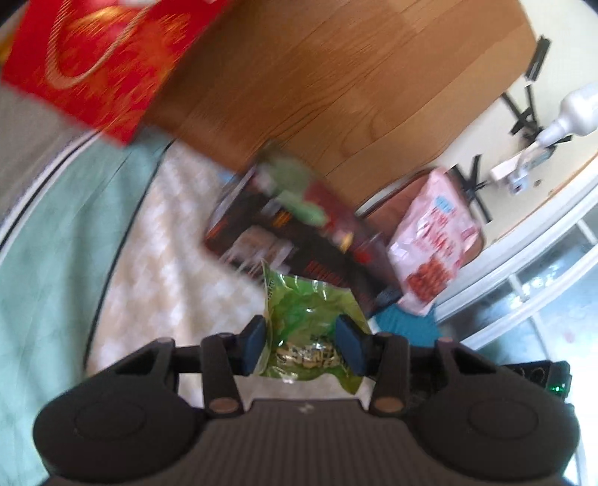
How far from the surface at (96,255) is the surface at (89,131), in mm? Approximately 146 millimetres.
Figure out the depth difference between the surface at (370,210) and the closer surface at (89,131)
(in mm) The gap is 299 millimetres.
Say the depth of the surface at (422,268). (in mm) Approximately 441 millimetres.
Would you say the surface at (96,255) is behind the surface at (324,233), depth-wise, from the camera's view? no
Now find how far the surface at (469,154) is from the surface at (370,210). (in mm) It's about 221 millimetres.
